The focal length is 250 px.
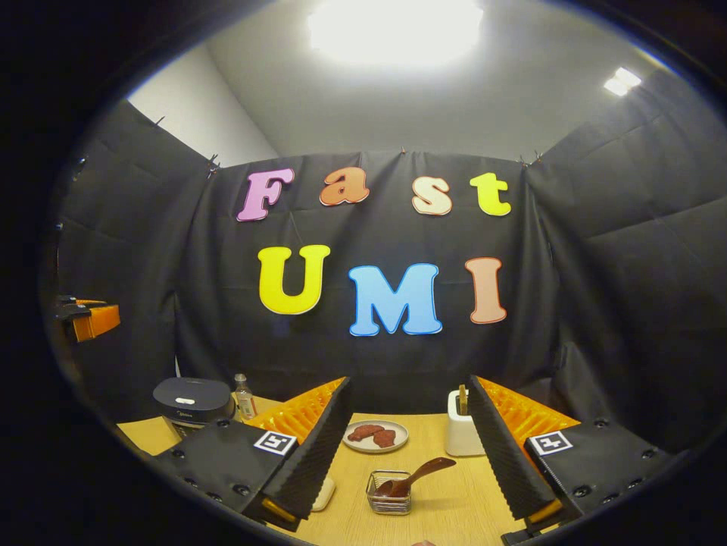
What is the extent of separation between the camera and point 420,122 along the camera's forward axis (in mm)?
2047

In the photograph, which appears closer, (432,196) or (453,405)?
(453,405)

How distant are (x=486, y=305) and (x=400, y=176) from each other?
793mm

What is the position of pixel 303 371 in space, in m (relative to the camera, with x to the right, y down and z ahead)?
(-0.261, 0.443, 0.896)

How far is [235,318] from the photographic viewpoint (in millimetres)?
958

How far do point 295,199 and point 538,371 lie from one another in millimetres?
1413

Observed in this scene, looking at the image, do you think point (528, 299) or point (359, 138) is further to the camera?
point (359, 138)

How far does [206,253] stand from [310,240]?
562 millimetres

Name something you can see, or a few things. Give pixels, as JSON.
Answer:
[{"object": "wooden spoon", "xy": [414, 477]}]

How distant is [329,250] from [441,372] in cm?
71.9

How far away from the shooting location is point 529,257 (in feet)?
2.91

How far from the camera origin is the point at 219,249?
105.7 cm

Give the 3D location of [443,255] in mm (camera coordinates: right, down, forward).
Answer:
(329, -85, 963)

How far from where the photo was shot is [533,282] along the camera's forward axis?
2.810 ft

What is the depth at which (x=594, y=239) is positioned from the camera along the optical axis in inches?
23.92

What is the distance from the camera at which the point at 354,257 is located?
3.272 ft

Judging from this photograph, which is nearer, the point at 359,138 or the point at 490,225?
the point at 490,225

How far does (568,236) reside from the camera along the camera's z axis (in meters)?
0.77
